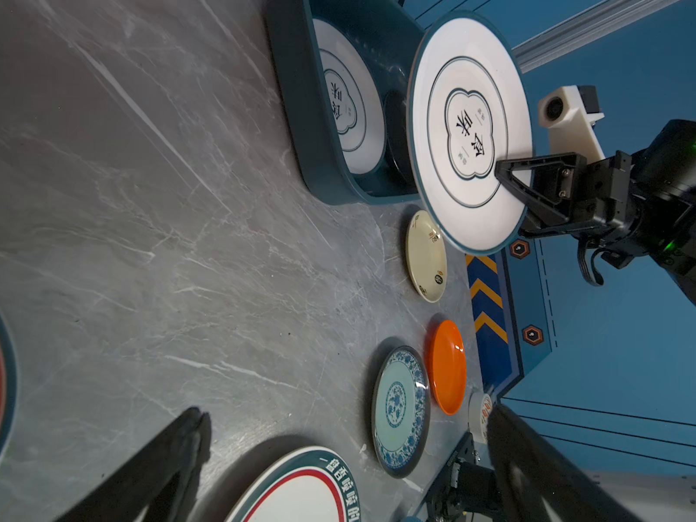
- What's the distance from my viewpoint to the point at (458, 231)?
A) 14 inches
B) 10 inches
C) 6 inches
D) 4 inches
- B)
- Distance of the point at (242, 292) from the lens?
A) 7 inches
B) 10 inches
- B)
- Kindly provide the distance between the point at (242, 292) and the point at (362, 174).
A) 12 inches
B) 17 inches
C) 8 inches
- C)
